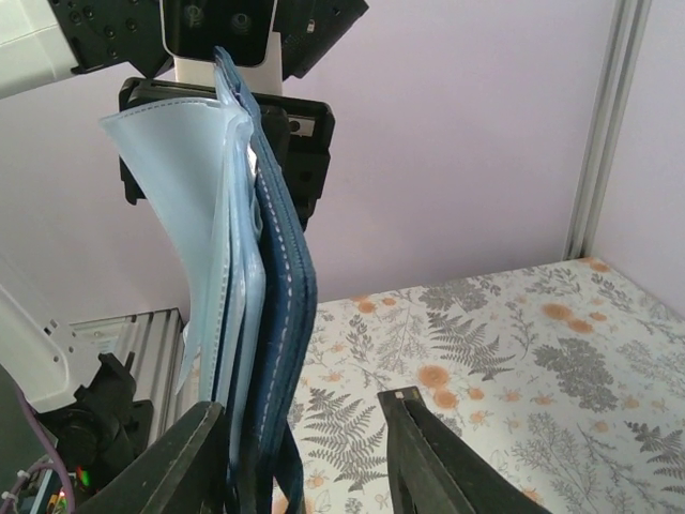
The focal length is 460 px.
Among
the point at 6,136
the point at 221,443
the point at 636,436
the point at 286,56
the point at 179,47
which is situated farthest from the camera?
the point at 6,136

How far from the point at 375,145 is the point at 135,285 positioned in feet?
1.478

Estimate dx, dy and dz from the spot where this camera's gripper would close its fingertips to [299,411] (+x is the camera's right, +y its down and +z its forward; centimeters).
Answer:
(-5.0, 16.2, 48.5)

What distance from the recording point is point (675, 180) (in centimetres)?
67.0

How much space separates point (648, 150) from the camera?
705 mm

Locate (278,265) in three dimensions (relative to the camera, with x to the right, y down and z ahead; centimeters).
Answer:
(-1.2, 0.2, 8.8)

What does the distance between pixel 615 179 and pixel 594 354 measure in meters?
0.306

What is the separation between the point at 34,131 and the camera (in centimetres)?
59.2

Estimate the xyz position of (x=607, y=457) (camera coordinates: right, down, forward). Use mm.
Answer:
(280, 213, 507)

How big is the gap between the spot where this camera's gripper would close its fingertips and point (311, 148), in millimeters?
165

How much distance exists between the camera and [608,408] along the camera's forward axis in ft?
1.849

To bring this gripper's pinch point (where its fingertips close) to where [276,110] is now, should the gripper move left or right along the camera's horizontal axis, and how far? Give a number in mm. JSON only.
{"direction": "left", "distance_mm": 23}

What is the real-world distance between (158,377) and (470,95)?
61.4 cm

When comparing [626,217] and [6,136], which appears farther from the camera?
[626,217]

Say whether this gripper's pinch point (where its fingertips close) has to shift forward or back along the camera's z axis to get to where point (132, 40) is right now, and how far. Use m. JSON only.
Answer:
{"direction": "forward", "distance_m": 0.151}

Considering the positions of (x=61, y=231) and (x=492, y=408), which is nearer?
(x=492, y=408)

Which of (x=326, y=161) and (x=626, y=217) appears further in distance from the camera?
(x=626, y=217)

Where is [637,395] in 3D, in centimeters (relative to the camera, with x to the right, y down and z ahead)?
(35.3, 16.7, 57.8)

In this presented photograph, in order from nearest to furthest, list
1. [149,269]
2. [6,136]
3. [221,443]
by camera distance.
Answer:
[221,443] < [6,136] < [149,269]

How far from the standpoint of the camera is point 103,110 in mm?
599

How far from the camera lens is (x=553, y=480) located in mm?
489

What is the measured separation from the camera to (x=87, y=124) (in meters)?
0.603

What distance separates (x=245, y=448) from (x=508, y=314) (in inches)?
27.15

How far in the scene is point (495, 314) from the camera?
2.374 feet

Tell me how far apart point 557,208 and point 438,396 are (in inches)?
17.02

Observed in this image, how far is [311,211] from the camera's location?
25.1 centimetres

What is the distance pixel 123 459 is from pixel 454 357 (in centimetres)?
43.5
